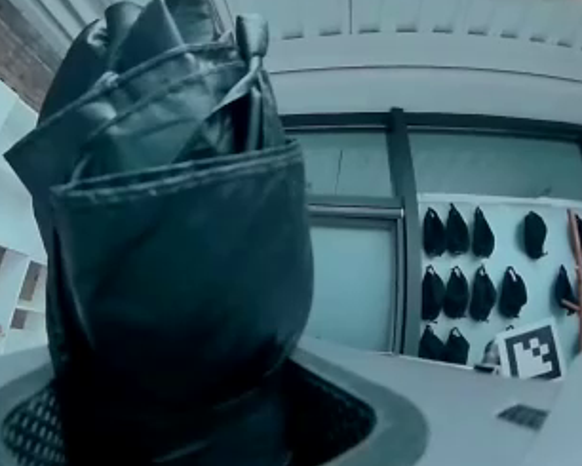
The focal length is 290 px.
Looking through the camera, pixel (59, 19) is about 0.958 m away.
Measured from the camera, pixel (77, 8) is 0.933 m away.
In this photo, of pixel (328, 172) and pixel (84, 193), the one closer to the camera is pixel (84, 193).
